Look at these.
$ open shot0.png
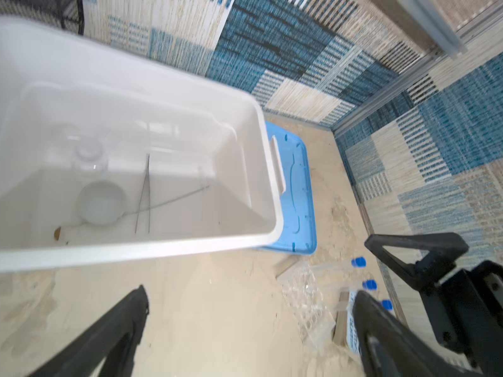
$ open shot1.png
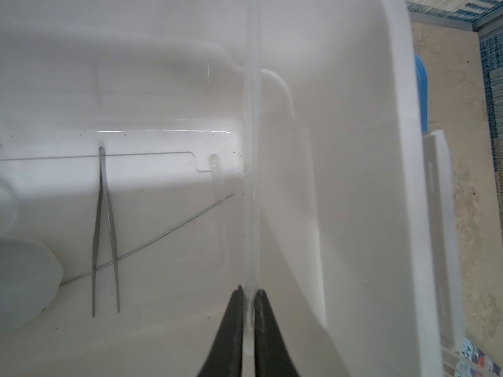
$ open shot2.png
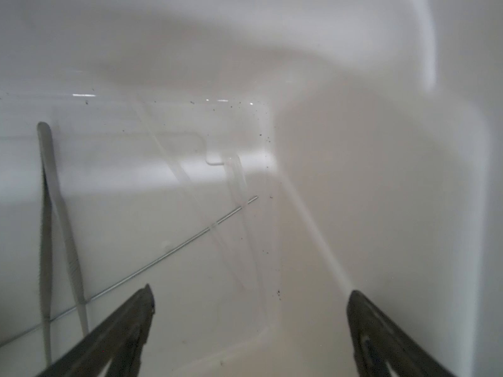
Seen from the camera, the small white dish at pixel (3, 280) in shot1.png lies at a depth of 16 cm.
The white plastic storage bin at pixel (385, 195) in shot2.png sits 9 cm from the camera.
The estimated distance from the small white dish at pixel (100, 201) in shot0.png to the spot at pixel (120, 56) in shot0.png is 20 cm.
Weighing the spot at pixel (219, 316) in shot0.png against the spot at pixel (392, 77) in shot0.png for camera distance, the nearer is the spot at pixel (219, 316) in shot0.png.
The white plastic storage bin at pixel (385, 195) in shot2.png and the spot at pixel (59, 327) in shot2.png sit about 18 cm from each other.
